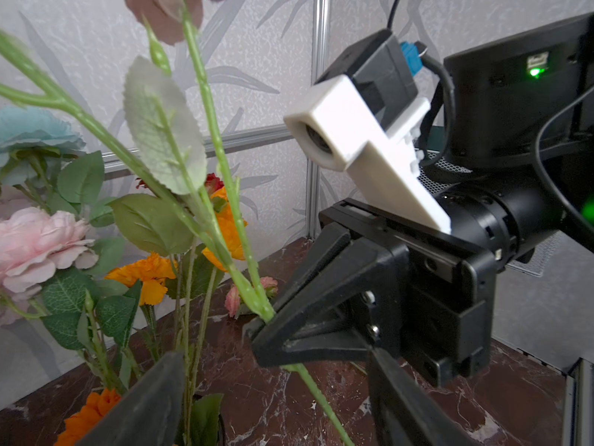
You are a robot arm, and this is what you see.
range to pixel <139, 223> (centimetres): 24.1
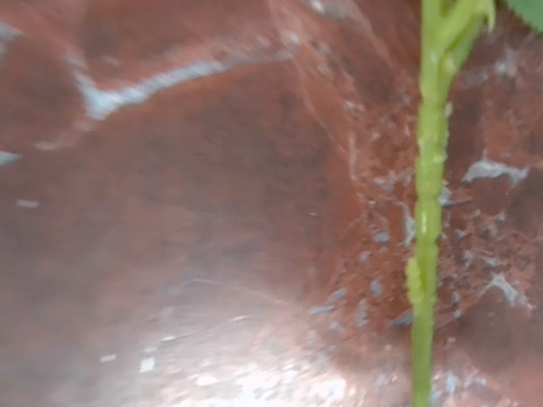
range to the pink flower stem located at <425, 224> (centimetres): 9.9
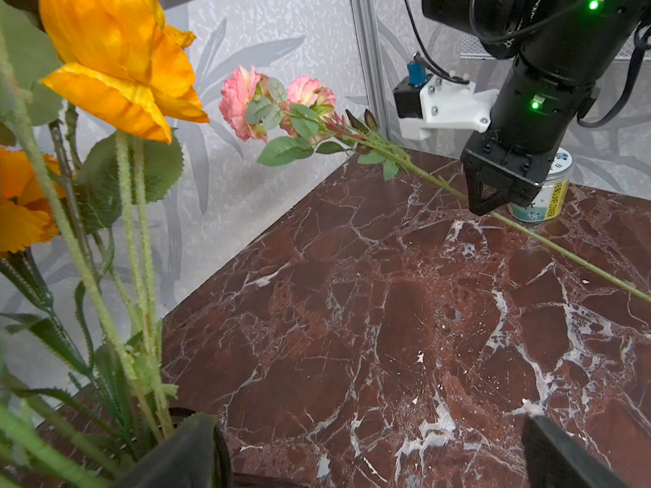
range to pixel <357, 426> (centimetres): 35.4
